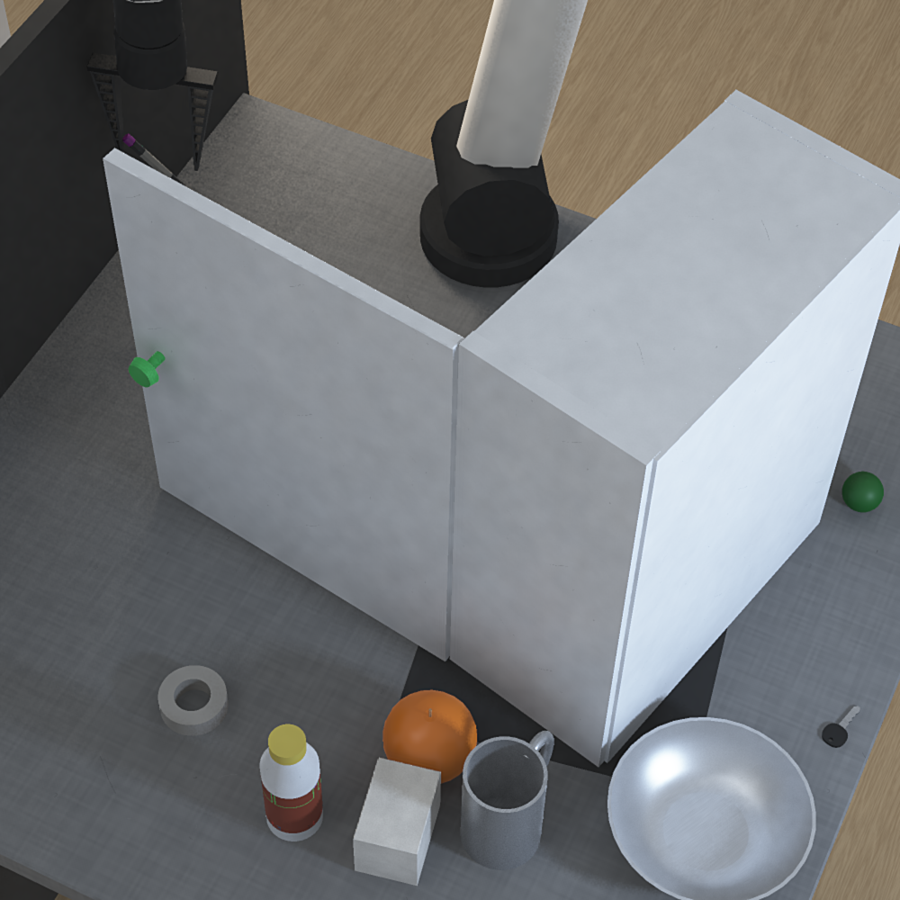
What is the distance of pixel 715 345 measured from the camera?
142.1cm

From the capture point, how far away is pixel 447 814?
167.7 cm

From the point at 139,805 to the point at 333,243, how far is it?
0.66m

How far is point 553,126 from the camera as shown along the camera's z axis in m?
3.44

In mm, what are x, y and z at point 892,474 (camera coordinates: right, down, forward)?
(422, 24, 1897)

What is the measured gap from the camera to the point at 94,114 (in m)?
1.90

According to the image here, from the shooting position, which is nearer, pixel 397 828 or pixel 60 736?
pixel 397 828

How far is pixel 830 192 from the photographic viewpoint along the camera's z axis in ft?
4.97

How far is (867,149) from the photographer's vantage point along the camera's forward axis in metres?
3.42

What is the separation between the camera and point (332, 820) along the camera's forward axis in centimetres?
167.2

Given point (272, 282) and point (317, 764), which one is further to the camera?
point (317, 764)

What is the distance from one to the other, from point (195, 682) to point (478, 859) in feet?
0.97

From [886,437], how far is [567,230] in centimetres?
40.3

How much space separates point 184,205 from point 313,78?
2.06m

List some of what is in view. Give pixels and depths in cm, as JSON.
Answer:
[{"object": "mug", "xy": [505, 786], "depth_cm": 166.6}, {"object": "ball", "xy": [862, 491], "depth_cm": 184.2}]

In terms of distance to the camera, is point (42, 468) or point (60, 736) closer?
point (60, 736)

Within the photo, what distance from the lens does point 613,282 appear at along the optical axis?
1.46 metres

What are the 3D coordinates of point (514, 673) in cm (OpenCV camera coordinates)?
(5.5, 19.1, 169.9)
